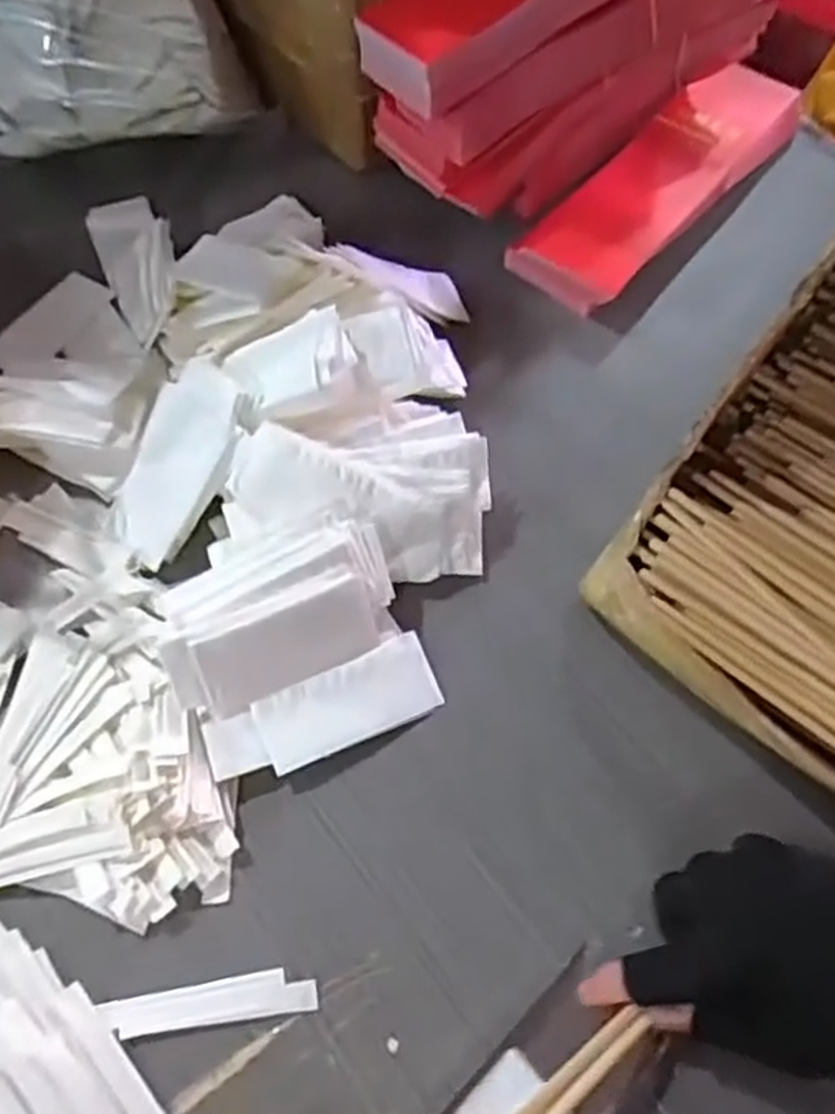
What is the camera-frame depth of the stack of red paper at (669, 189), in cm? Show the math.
Opposite edges: (542, 290), (775, 79)
Physical size parallel to the image plane ~ 23.6 cm
Size in the image = sqrt((775 - 542)**2 + (290 - 79)**2) = 314 px
Focal length ~ 890 px
Distance from the camera = focal length * physical size / size in the image = 890 * 23.6 / 314 = 66.9 cm
